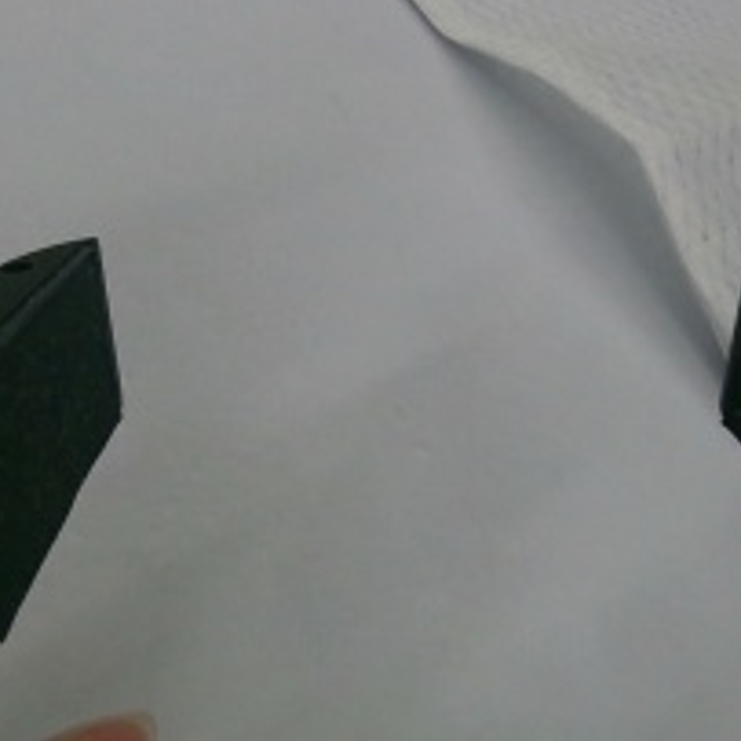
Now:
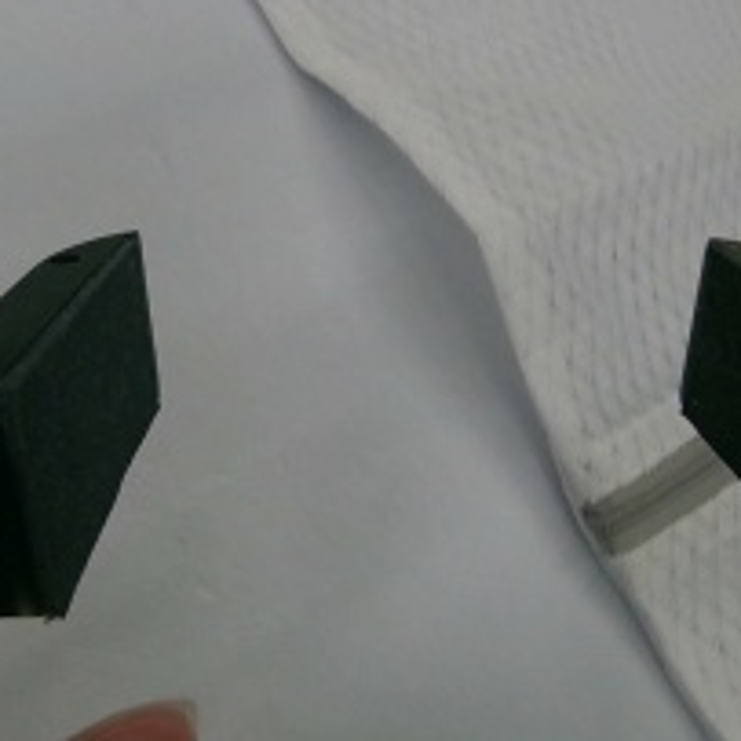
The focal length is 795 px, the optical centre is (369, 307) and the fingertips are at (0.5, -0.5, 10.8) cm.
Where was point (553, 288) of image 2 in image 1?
[704, 195]
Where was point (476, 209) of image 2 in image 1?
[631, 128]
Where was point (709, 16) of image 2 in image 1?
out of view
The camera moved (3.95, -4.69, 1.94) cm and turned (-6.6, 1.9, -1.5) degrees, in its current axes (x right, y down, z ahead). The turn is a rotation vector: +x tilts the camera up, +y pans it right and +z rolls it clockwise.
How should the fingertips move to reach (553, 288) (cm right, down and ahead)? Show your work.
Same point in image 1: (704, 195)
Lens distortion: small
With the camera's turn undone = (704, 195) rotated by (6.6, -1.9, 1.5) degrees = (684, 110)
Disparity in y = 110 − 288 = -178 px
Pixels from centre = 110 − 307 = -197 px
Depth = (focal length × move down − pixels from centre × move ahead) ÷ disparity = (795 × (-4.69) − (-197) × 1.94) ÷ (-178) = (-3728.55 − (-382.18)) ÷ (-178) = -3346.37 ÷ (-178) = 18.8 cm
Right of the camera = (x − centre x) × depth ÷ focal length = (553 − 369) × 18.8 ÷ 795 = 4.4 cm
Down from the camera = (y − centre y) × depth ÷ focal length = (288 − 307) × 18.8 ÷ 795 = -0.4 cm
From the fingertips = (right, down, depth) − fingertips = (4.4, -0.4, 18.8) − (0.5, -0.5, 10.8) = (3.9, 0.1, 8.0) cm
Would closing now pinch that exact spot? no
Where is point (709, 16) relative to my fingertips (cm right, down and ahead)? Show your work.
Same point in image 1: out of view, so can't triangulate
Estimated depth ≈ 25.8 cm
Right of the camera = (x − centre x) × depth ÷ focal length = (709 − 369) × 25.8 ÷ 795 = 11.0 cm
Down from the camera = (y − centre y) × depth ÷ focal length = (16 − 307) × 25.8 ÷ 795 = -9.4 cm
From the fingertips = (right, down, depth) − fingertips = (11.0, -9.4, 25.8) − (0.5, -0.5, 10.8) = (10.5, -8.9, 15.0) cm
Would closing now pinch that exact spot? no
